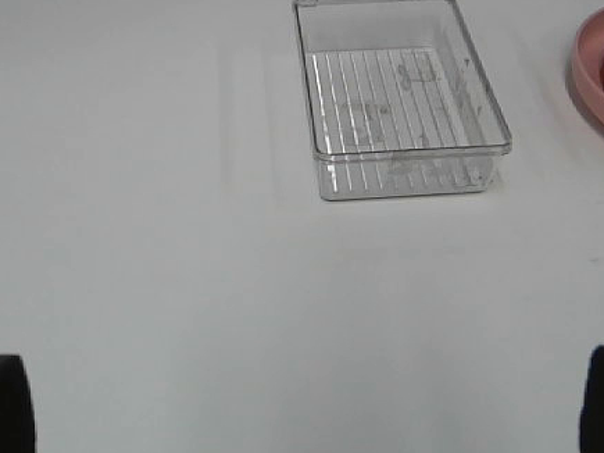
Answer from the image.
the point at (565, 145) depth estimate: 51.7 cm
camera range to the point at (549, 70): 57.6 cm
depth reading for the point at (143, 22): 61.6 cm
the point at (507, 3) distance from lens: 63.9 cm
larger camera distance the point at (158, 186) or the point at (236, 350): The point at (158, 186)
